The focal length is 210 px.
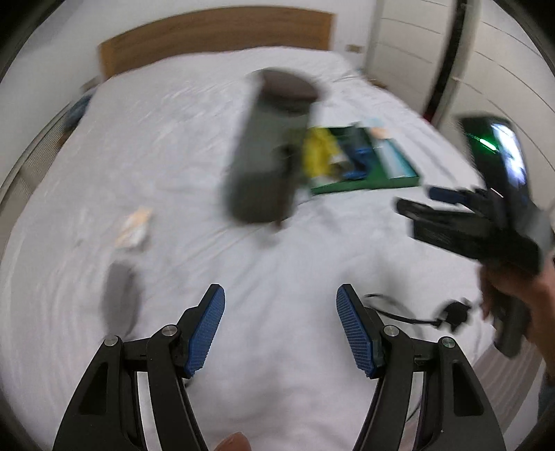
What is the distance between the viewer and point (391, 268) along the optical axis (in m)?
0.34

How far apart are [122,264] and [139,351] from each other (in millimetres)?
334

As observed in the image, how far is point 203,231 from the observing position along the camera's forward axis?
35.6cm

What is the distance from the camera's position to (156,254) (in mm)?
325

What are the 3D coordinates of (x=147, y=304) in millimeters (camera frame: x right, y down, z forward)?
(-206, 112, 279)

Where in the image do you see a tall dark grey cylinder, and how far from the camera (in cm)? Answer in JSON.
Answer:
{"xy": [271, 146], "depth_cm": 26.9}

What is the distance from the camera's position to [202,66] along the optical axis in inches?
33.64

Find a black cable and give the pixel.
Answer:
[414,321]

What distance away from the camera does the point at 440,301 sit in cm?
30.4

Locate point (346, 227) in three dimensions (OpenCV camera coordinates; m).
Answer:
(0.123, -0.013, 0.376)

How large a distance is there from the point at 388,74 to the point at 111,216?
2001 mm

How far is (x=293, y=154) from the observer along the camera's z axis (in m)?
0.27

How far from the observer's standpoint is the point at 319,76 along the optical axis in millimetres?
862

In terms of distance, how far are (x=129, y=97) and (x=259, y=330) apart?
47.82 inches

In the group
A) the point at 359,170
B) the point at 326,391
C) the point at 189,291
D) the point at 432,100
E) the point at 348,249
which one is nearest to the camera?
the point at 326,391

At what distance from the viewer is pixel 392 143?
1.742ft

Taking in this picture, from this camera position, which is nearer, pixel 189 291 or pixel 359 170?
pixel 189 291

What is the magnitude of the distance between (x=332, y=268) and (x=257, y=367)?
189mm

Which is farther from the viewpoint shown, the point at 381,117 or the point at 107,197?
the point at 381,117
